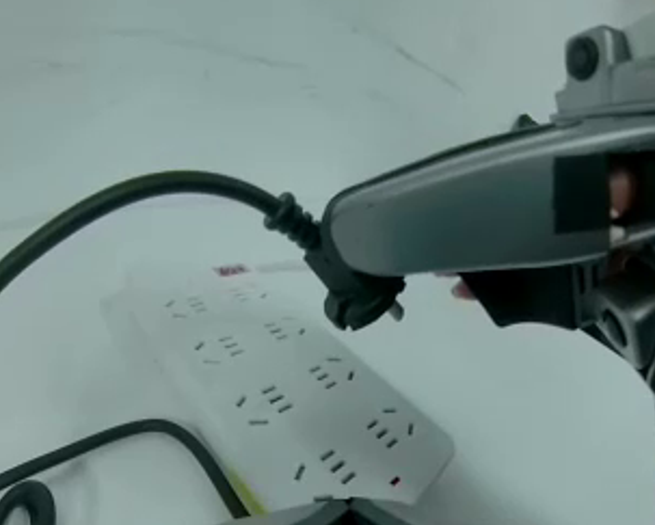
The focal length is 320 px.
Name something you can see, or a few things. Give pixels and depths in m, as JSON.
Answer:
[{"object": "black plug", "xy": [353, 303], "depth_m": 0.108}]

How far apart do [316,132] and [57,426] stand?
1.762 ft

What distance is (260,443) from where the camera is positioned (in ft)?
0.38

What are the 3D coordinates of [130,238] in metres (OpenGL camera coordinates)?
(-0.201, 0.031, -0.318)

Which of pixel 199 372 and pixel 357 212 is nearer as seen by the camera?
pixel 357 212

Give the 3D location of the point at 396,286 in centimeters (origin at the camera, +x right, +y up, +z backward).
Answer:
(2.2, -0.7, -10.3)

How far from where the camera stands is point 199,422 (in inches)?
5.17

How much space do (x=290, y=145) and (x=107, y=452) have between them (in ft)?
1.64

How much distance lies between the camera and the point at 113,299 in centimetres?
22.4

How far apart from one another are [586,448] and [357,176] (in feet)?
1.98

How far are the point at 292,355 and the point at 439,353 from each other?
13.8 centimetres

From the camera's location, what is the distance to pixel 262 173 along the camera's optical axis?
1.715 feet

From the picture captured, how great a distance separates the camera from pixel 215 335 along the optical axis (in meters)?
0.17

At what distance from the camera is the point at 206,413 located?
0.422ft

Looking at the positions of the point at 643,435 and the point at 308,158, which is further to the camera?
the point at 308,158

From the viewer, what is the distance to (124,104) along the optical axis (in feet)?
1.14

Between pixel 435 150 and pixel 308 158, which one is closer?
pixel 308 158

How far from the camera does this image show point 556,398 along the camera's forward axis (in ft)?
0.74
